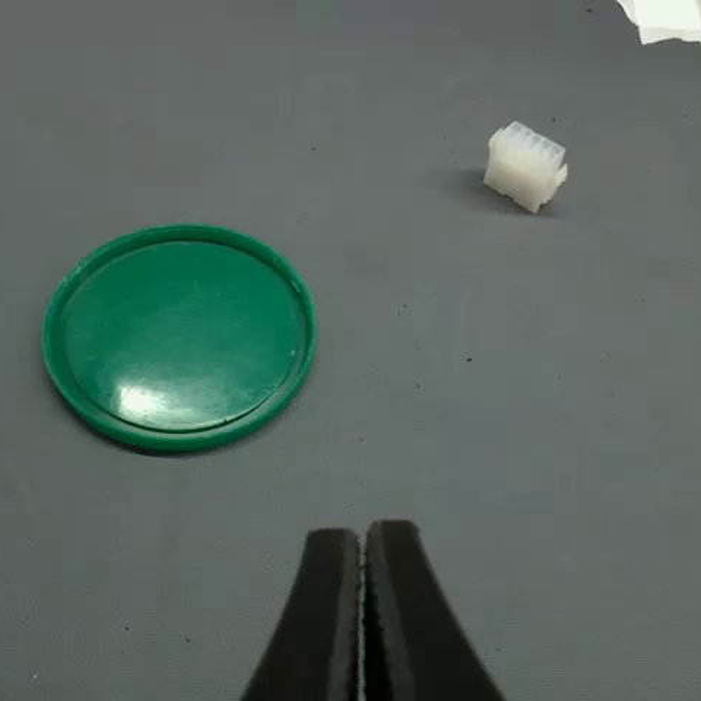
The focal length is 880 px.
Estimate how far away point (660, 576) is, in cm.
25.2
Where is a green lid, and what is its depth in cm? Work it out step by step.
Pixel: (180, 336)
Endpoints: (41, 338), (316, 338)
Size in pixels = 316 - 41 = 275 px
Actual size ≈ 8.7 cm
Distance from the camera = focal length × actual size / size in pixels = 880 × 8.7 / 275 = 27.8 cm
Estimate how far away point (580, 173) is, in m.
0.35
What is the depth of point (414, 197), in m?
0.34
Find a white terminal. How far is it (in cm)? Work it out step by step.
Pixel: (527, 164)
Endpoints: (488, 145), (558, 186)
Size in pixels = √((558 - 488)² + (186 - 145)²) = 81 px
Actual size ≈ 3.1 cm
Distance from the camera = focal length × actual size / size in pixels = 880 × 3.1 / 81 = 33.7 cm
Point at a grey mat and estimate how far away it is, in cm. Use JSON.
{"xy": [555, 438], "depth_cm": 27.7}
